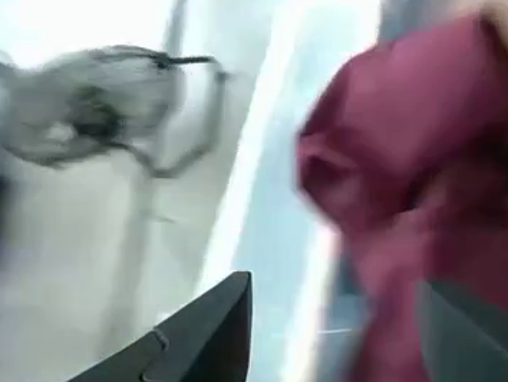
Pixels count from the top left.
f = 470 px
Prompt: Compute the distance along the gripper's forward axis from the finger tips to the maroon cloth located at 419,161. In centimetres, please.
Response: 7.5 centimetres from the fingertips.

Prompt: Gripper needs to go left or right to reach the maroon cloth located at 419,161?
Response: That's right.

